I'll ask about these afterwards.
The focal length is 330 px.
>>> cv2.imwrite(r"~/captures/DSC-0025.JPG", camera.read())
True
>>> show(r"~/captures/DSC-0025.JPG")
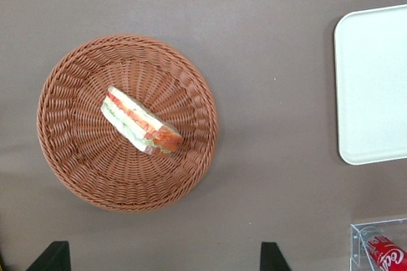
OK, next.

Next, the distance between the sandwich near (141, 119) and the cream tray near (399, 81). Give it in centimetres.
44.7cm

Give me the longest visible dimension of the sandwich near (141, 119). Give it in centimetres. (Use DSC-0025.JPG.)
14.8cm

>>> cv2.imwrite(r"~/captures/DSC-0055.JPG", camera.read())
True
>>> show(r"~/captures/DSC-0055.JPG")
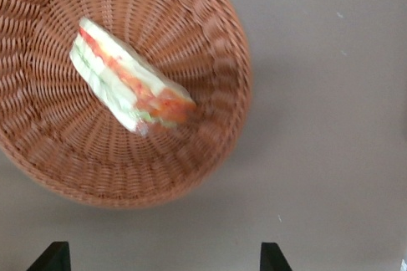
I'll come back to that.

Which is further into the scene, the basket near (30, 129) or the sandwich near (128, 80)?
the basket

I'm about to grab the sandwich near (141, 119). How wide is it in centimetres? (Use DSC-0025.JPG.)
5.2cm

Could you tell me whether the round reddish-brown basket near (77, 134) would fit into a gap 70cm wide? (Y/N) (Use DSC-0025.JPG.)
Y

